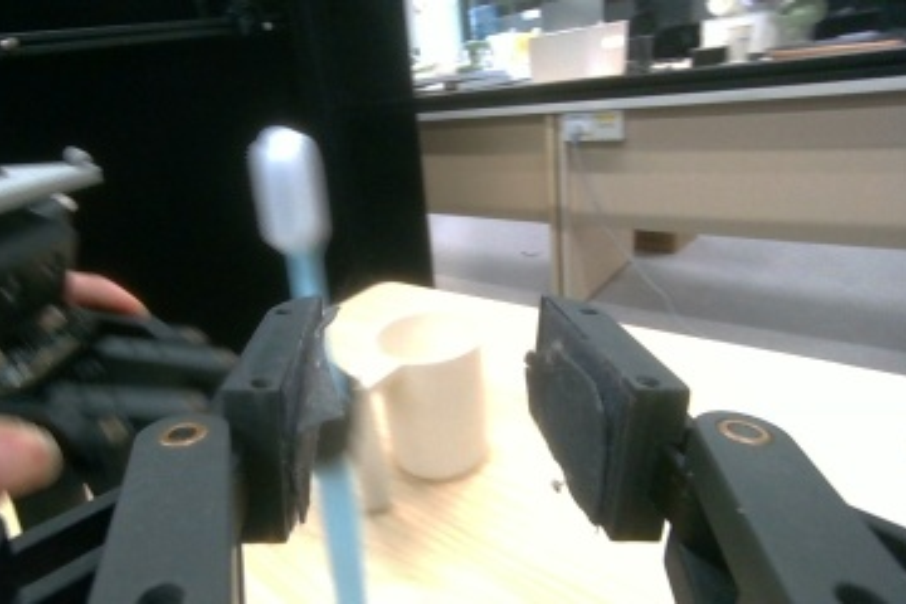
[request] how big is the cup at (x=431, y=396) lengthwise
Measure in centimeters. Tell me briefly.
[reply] Physically, the cup at (x=431, y=396) is about 10.9 cm in length.
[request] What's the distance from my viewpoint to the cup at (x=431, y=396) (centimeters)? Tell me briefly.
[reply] The distance between the lens and the cup at (x=431, y=396) is 33.1 cm.
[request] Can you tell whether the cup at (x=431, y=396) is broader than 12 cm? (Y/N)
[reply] N.
